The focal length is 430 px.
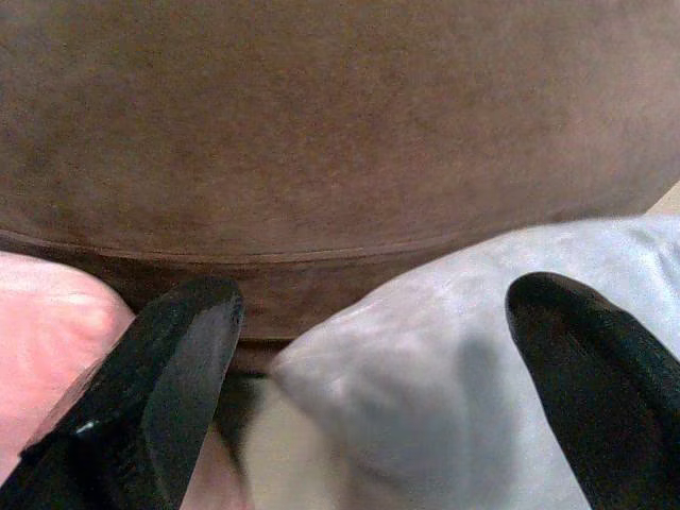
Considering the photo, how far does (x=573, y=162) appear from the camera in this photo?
0.23 metres

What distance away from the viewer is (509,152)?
0.22m

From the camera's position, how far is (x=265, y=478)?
47.9 centimetres

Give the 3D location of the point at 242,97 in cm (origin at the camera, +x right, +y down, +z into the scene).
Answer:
(-4.9, -7.9, 21.5)

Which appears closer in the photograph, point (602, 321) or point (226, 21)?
point (602, 321)

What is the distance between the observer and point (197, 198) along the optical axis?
20.9cm

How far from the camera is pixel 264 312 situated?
0.28m

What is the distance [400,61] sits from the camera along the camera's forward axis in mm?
226

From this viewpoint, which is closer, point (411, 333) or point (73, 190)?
point (411, 333)

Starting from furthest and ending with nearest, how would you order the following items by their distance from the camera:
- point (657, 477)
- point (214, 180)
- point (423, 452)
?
1. point (214, 180)
2. point (423, 452)
3. point (657, 477)

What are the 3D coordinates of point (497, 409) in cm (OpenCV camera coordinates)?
(5.5, 5.4, 15.2)

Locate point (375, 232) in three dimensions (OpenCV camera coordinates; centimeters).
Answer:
(1.7, -1.2, 22.1)

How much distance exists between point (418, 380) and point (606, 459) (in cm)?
8.3

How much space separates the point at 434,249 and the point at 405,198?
0.03 metres

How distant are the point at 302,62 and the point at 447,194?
10.1 cm

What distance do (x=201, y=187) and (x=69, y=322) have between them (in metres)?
0.08

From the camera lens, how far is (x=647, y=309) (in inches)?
6.68

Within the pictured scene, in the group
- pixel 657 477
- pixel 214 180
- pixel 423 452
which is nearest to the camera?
pixel 657 477

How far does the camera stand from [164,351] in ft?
0.22

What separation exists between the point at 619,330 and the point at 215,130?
192mm

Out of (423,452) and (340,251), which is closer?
(423,452)

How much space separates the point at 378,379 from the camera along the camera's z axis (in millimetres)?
151

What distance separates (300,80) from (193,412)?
0.606 feet
